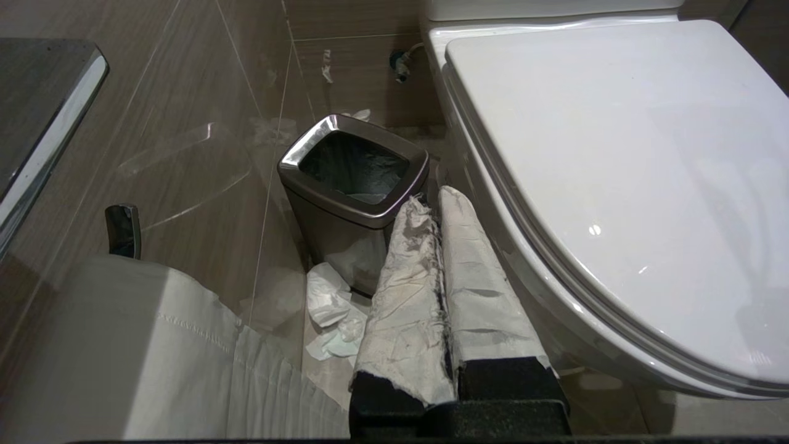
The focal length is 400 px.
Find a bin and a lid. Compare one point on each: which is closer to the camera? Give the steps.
Bin: at (352, 168), depth ≈ 72.9 cm
Lid: at (629, 115), depth ≈ 45.2 cm
Comparison: 45.2 < 72.9
Closer: lid
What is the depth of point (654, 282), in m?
0.345
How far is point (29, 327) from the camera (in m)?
0.191
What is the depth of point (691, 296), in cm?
33.9
